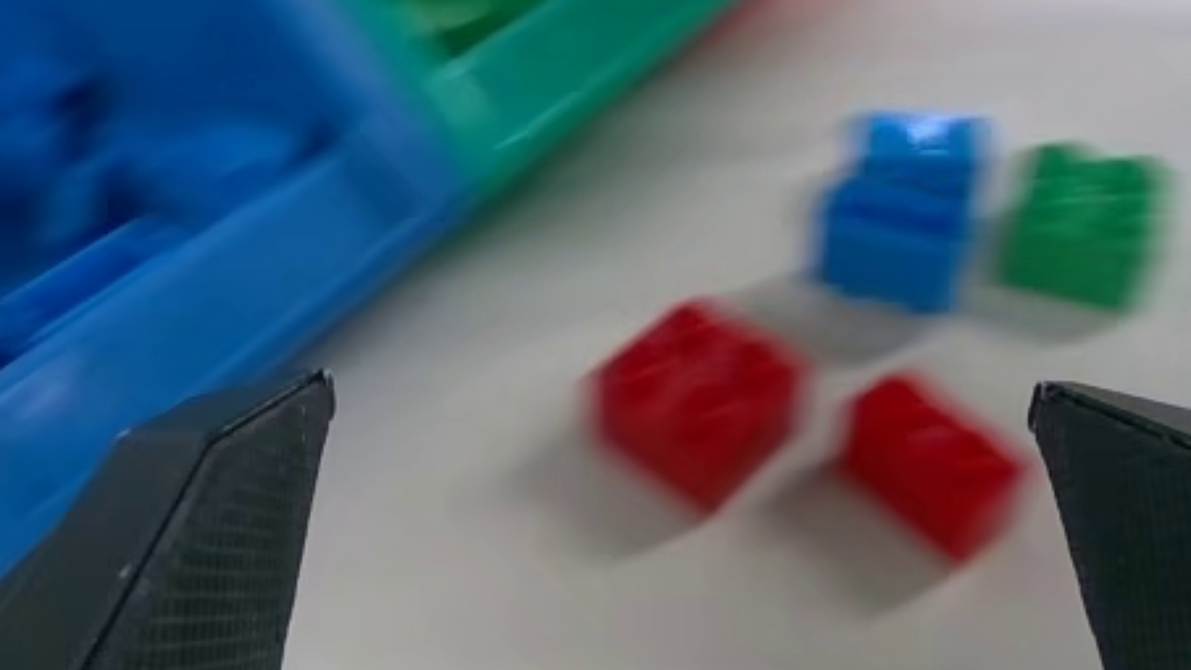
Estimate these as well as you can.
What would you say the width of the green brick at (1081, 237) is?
Somewhere near 1.3 in.
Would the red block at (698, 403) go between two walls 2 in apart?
Yes.
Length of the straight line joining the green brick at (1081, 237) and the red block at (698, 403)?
Looks like 4.0 in.
